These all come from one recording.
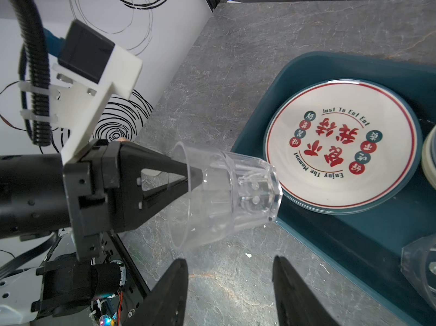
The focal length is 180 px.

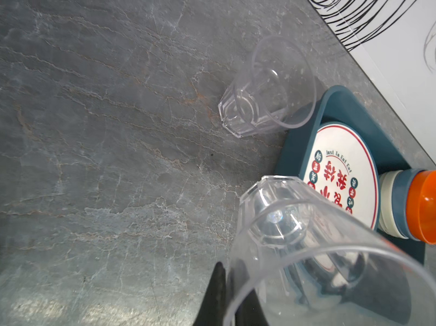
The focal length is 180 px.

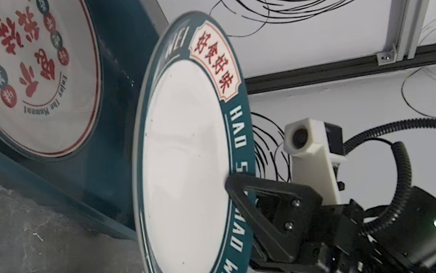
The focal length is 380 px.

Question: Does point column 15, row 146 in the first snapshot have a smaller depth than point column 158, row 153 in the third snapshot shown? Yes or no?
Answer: No.

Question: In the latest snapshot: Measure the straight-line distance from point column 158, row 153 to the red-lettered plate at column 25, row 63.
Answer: Approx. 0.167 m.

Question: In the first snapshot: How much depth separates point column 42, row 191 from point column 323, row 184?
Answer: Approx. 0.127 m.

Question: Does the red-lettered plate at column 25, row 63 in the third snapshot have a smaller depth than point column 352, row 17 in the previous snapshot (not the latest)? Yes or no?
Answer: Yes.

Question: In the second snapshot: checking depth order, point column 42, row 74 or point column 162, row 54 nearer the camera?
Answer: Point column 42, row 74.

